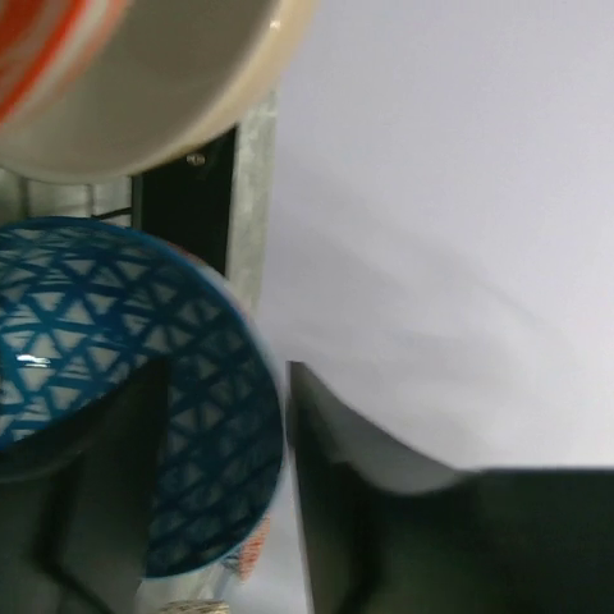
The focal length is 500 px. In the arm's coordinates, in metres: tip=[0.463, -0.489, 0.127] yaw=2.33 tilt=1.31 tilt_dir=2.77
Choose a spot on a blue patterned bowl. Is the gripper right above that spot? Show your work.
Blue patterned bowl: pixel (37, 319)
Where the gripper would land: (4, 329)
Offset right in the image ≈ 0.011 m
Offset up in the image ≈ 0.000 m
Image right, in the arm's axes = (cos(yaw), sin(yaw)) = (cos(2.33), sin(2.33)) = (-0.688, 0.725)
Image up, in the arm's axes = (-sin(yaw), cos(yaw)) = (-0.725, -0.688)
Move = offset right × image right + offset up × image up = 0.011 × (-0.688, 0.725) + 0.000 × (-0.725, -0.688) = (-0.008, 0.008) m
Goal = tip + move = (0.463, -0.489) + (-0.008, 0.008) = (0.455, -0.481) m
Distance to move = √((-0.008)² + 0.008²) = 0.011 m
Lined up (within 0.02 m)? 0.011 < 0.02, so yes
